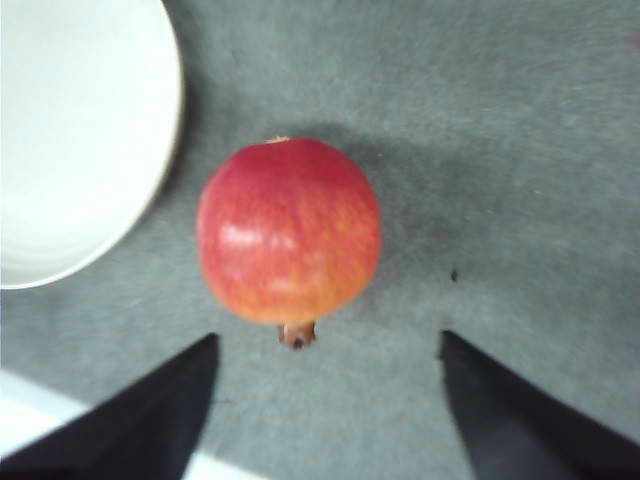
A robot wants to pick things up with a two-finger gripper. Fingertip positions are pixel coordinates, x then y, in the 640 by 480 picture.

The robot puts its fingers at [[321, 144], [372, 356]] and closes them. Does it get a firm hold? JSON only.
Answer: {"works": false, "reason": "slips"}

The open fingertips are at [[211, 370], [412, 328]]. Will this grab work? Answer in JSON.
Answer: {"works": false, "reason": "misses"}

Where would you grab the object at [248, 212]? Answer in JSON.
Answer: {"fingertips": [[272, 337], [312, 123]]}

